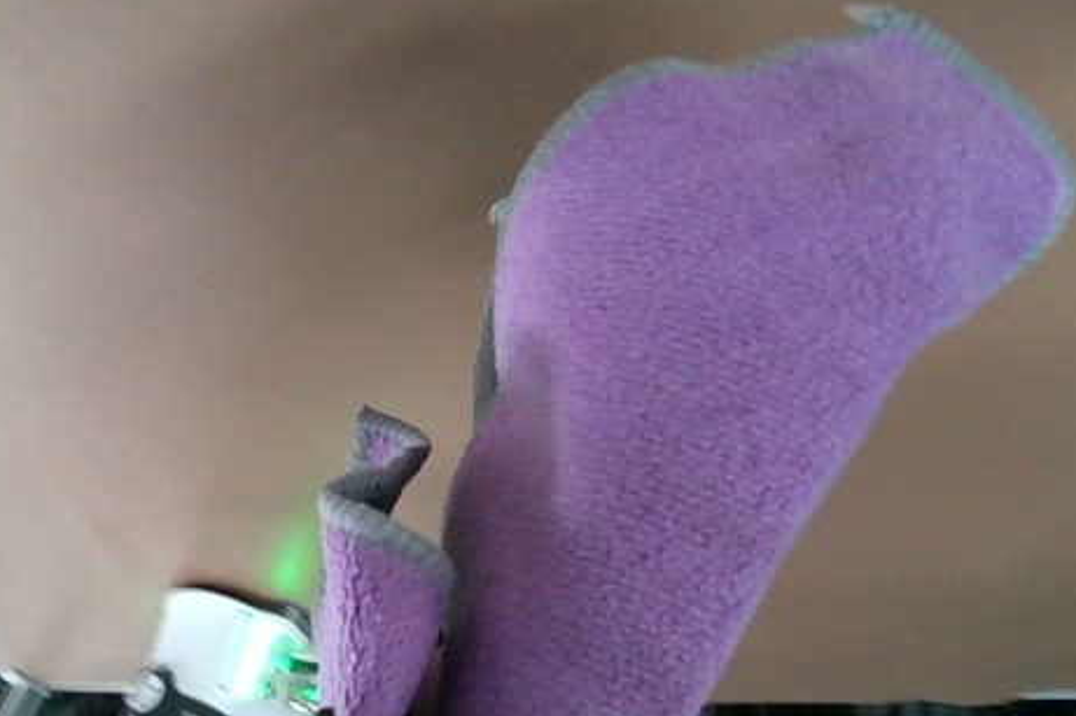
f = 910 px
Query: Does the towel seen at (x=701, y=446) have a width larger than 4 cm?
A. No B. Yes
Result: B
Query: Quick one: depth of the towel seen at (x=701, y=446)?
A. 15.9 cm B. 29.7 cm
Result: A
